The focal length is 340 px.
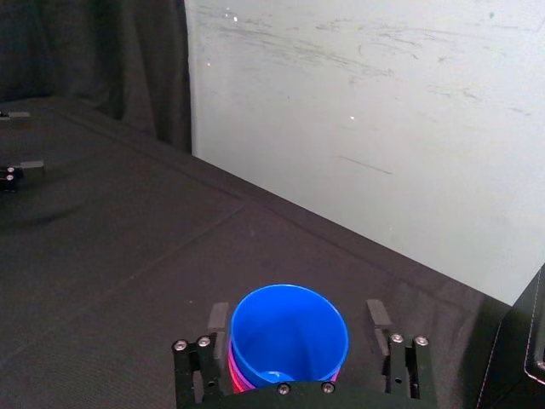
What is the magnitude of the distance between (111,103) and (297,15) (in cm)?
49.1

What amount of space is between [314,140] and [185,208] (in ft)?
1.32

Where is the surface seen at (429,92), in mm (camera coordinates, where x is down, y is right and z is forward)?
(-204, 268, 580)

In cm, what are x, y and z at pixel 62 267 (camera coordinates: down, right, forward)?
(5.9, -21.7, 33.8)

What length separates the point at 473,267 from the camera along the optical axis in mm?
663

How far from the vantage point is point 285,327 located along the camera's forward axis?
222 millimetres

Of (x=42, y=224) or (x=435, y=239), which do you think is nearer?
(x=42, y=224)

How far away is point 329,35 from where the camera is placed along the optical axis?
2.098ft

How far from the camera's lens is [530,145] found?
1.727 ft

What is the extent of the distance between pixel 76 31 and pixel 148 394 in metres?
0.75

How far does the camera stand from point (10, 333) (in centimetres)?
27.5

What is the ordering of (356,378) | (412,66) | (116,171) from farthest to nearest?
(412,66)
(116,171)
(356,378)

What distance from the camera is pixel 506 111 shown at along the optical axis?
1.728ft

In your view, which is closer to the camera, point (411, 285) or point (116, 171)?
point (411, 285)

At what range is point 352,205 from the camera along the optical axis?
77.0 cm

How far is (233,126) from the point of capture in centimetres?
88.1

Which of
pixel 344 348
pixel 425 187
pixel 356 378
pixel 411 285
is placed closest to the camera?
pixel 344 348

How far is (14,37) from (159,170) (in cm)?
43.6

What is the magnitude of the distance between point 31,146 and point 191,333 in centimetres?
46.3

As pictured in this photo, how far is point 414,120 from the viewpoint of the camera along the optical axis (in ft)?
2.01

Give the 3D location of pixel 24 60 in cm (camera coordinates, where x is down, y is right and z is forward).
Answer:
(-30.0, -50.4, 66.6)

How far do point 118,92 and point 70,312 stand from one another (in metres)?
0.68

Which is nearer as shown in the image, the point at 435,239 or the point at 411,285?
the point at 411,285
